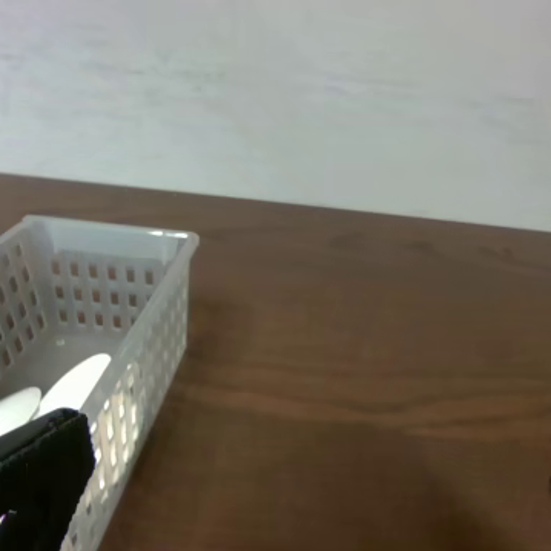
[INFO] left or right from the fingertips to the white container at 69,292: left
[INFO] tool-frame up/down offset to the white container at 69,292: down by 0.088 m
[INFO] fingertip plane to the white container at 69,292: 0.245 m
